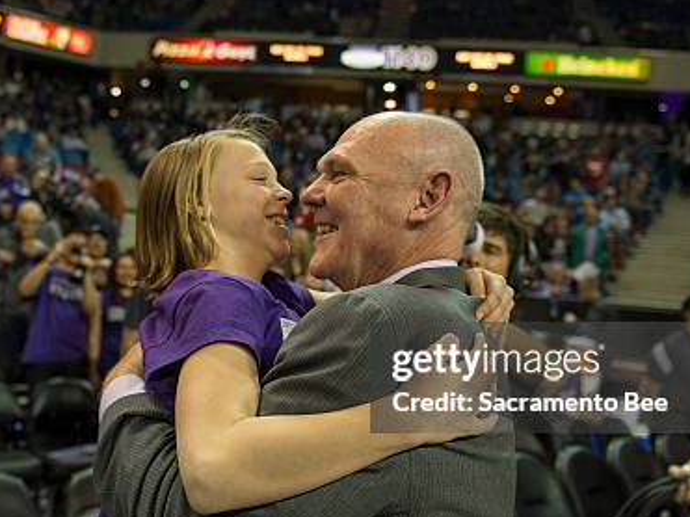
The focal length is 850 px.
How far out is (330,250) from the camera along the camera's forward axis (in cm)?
116

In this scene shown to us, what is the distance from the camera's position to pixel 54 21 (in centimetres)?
2088

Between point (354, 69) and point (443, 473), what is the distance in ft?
63.9

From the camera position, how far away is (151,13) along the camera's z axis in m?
23.3

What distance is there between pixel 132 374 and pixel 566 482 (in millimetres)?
3466

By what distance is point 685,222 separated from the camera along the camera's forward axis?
9.64 meters

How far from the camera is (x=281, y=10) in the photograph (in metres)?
23.7

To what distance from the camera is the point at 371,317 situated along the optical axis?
3.26ft

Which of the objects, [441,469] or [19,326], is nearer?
[441,469]

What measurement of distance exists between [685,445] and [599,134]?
1530 centimetres

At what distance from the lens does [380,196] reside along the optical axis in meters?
1.13

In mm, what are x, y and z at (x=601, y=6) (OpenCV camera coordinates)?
(6849, -6770, 23574)

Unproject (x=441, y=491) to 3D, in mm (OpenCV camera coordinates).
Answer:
(113, 275, 1022)

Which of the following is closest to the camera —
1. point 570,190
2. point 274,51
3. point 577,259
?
point 577,259

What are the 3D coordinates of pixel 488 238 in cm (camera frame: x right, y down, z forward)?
(44, -6, 269)

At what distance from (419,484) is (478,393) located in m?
0.13

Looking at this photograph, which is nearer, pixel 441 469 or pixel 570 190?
pixel 441 469

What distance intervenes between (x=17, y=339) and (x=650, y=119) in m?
13.9

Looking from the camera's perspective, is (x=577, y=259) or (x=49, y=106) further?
(x=49, y=106)

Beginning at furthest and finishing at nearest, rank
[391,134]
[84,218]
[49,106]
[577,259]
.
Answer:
[49,106]
[577,259]
[84,218]
[391,134]

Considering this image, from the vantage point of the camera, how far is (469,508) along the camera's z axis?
1.05 metres

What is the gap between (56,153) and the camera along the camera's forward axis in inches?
516

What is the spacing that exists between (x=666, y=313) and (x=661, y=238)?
425 cm
